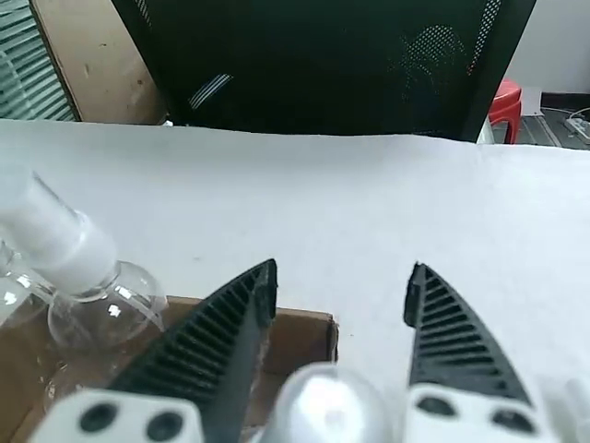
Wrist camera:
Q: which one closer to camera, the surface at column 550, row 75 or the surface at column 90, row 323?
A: surface at column 90, row 323
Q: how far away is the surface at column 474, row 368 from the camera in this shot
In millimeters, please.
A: 84
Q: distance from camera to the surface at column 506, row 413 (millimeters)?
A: 71
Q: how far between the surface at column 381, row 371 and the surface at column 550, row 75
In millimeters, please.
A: 2183
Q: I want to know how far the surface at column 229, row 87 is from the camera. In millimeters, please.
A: 592
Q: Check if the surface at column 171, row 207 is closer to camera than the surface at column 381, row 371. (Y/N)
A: N.
